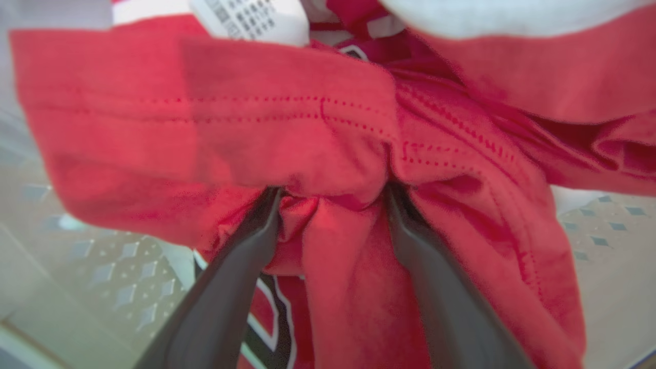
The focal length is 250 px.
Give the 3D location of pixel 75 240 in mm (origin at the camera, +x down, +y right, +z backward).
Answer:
(23, -90, -84)

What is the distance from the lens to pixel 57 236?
0.079m

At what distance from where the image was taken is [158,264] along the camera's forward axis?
0.111 metres

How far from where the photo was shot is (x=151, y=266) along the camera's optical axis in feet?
0.356

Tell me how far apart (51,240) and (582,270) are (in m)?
0.230

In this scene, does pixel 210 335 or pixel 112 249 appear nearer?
pixel 210 335

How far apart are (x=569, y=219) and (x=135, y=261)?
0.231m

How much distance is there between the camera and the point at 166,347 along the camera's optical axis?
0.051 m

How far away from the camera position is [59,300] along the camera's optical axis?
2.90 inches

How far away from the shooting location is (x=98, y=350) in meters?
0.077

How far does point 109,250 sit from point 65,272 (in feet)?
0.054

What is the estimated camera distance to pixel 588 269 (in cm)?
12.2

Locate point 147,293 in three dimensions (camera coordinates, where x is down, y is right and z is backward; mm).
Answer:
(49, -76, -101)

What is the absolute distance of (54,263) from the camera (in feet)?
0.249

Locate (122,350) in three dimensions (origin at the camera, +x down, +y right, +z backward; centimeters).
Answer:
(6.2, -7.3, -8.3)

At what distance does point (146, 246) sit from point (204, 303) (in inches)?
2.83

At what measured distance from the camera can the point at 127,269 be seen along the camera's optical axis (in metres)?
0.098

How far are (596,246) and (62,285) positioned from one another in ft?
0.774
